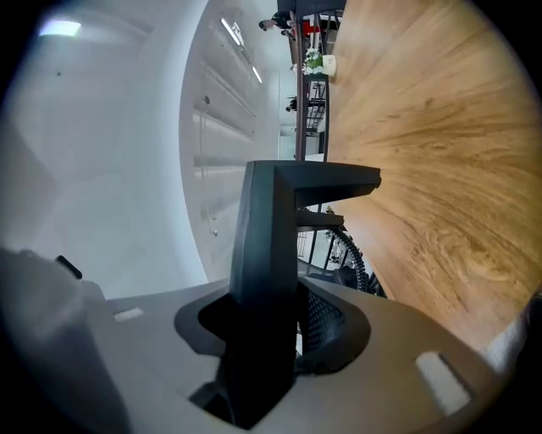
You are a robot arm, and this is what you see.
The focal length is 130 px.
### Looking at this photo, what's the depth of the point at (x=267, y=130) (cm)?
641.3 cm.

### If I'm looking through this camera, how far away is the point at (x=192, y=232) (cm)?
147.2 cm.

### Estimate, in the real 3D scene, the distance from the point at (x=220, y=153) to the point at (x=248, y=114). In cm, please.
331.0 cm.

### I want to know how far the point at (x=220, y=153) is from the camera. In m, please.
4.083 m.

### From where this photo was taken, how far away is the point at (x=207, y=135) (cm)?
321.4 cm.

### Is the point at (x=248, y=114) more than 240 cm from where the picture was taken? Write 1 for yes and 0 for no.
1

